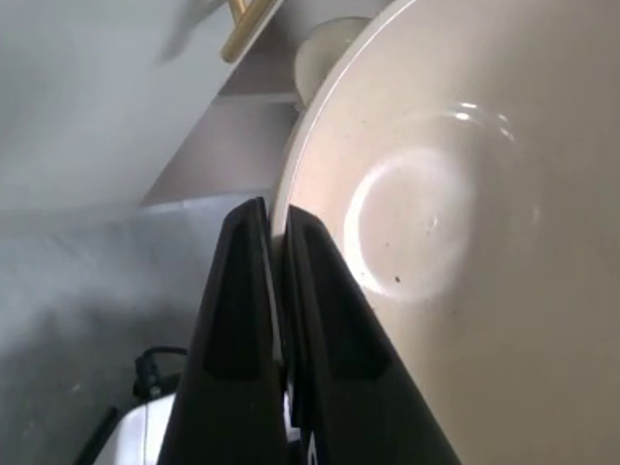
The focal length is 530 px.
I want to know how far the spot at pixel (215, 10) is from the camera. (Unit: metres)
0.308 m
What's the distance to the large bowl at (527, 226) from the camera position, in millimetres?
186 mm
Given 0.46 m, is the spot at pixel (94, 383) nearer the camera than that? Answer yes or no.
no
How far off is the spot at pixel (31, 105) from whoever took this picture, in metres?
0.342 m
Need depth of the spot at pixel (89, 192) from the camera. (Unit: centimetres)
56.0 cm
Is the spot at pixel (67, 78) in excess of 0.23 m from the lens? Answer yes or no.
yes
